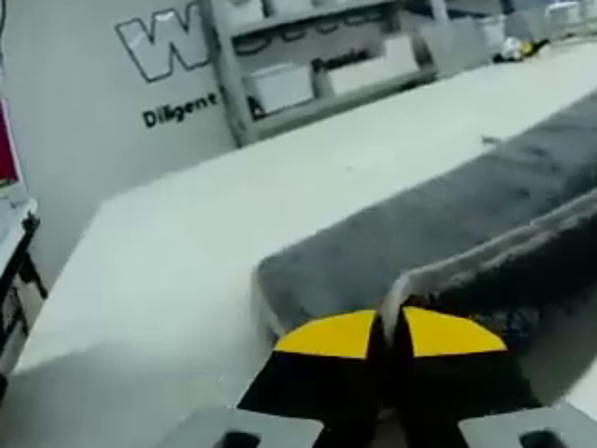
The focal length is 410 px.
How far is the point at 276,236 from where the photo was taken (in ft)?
1.446

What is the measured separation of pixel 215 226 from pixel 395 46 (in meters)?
2.494

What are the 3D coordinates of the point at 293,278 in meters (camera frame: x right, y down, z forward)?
(-0.005, 0.042, 0.314)

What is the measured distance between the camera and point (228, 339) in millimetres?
286

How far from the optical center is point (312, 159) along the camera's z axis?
0.726 metres

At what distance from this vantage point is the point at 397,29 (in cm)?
294.0

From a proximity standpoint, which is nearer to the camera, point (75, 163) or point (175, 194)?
point (175, 194)

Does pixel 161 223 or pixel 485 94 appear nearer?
pixel 161 223

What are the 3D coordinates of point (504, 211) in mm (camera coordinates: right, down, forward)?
(165, -5, 300)

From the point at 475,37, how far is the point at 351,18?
1001 mm

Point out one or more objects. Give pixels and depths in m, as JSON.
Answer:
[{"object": "grey towel", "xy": [530, 201], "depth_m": 0.292}, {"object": "white table", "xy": [148, 307], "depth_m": 0.369}]

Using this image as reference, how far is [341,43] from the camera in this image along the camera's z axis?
2.857 metres

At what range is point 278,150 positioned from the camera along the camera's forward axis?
3.067 feet

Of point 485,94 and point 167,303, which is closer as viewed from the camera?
point 167,303

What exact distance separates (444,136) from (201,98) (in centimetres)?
232.9

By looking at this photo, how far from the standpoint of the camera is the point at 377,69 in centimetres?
256.2

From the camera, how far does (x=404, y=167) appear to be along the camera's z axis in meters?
0.519

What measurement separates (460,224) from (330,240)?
0.118m
